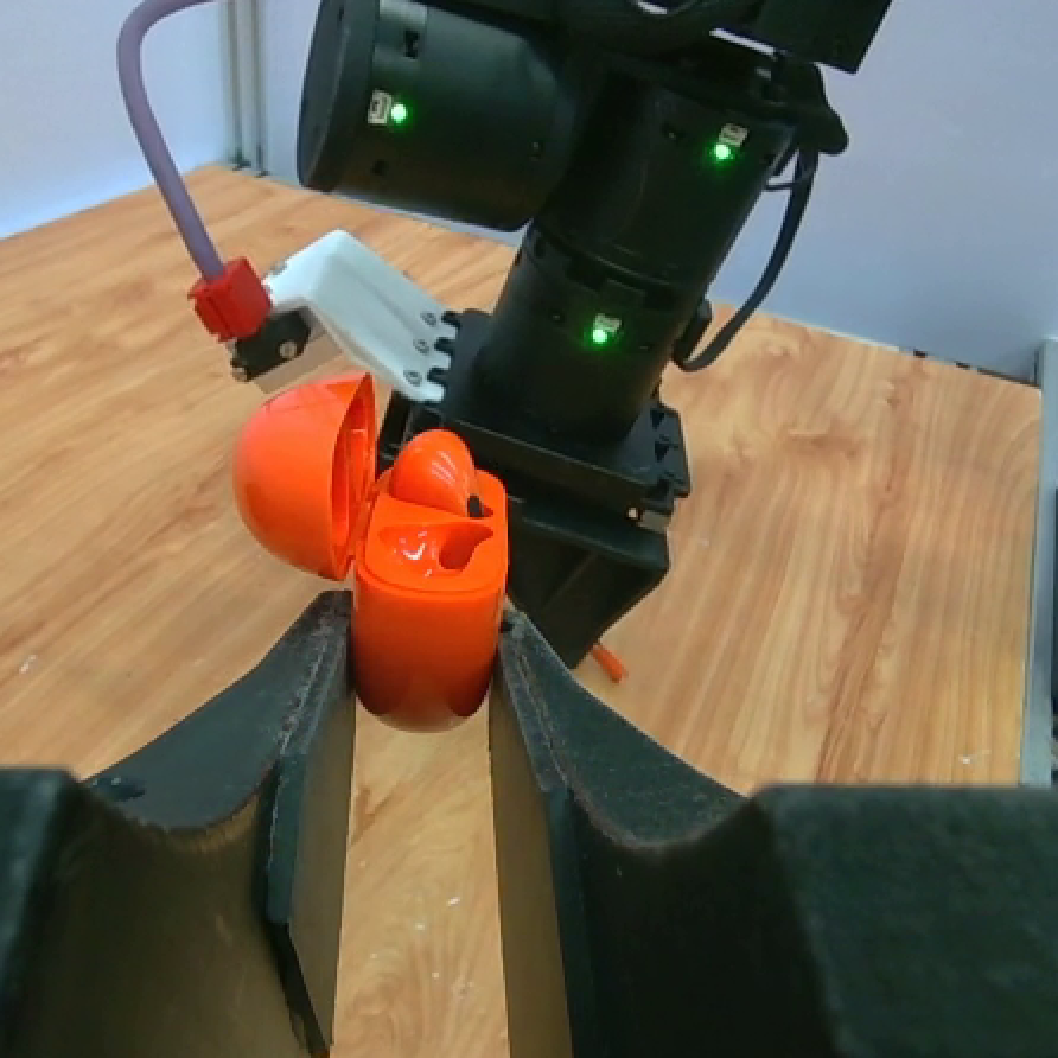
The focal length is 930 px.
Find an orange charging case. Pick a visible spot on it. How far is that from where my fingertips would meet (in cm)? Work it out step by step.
Where the fingertips would meet: at (422, 622), depth ~ 14.9 cm
Orange charging case: at (421, 532), depth ~ 12.7 cm
Forward = object depth - fingertip depth = 12.7 - 14.9 = -2.2 cm
Right of the fingertips ~ 0.0 cm
Down from the fingertips ~ -1.5 cm
Total distance = sqrt(forward**2 + right**2 + down**2) = sqrt((-2.2)**2 + 0.0**2 + (-1.5)**2) = 2.7 cm
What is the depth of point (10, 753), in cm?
33.0
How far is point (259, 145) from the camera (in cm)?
93.3
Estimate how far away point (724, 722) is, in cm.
36.3
